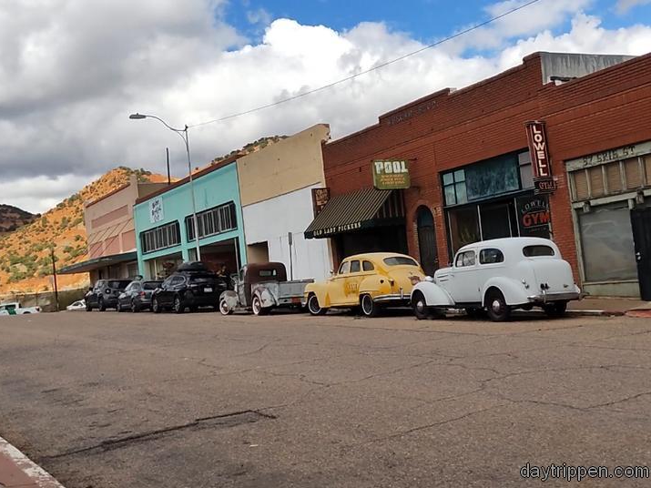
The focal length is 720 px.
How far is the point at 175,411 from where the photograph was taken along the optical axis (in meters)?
8.44

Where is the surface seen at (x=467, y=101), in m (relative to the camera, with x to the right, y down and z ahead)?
(4.56, -4.58, 23.28)

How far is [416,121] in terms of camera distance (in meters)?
25.6

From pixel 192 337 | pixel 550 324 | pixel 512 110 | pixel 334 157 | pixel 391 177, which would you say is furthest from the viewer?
pixel 334 157

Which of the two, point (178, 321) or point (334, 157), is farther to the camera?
point (334, 157)

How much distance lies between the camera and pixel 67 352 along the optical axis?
52.9 feet

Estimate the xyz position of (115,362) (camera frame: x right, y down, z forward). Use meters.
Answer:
(-3.98, 2.25, 13.61)

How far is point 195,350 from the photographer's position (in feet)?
48.1

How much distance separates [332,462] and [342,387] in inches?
129

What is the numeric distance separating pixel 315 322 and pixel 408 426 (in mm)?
12585

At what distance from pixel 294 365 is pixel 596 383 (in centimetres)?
483

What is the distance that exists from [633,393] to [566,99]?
1399 cm

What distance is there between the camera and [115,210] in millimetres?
58331

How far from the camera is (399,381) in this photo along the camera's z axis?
9.22 m

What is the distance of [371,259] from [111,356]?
790 centimetres

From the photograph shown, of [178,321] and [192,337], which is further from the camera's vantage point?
[178,321]

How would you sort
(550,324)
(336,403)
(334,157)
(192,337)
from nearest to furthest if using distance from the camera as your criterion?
1. (336,403)
2. (550,324)
3. (192,337)
4. (334,157)

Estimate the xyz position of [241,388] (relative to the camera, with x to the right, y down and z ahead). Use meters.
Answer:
(-1.12, 1.92, 9.61)

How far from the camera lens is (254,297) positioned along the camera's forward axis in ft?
82.4

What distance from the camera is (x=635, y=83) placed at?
59.0 feet

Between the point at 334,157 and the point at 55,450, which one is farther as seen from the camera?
the point at 334,157

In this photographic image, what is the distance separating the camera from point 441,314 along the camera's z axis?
1836cm

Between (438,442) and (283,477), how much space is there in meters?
1.42
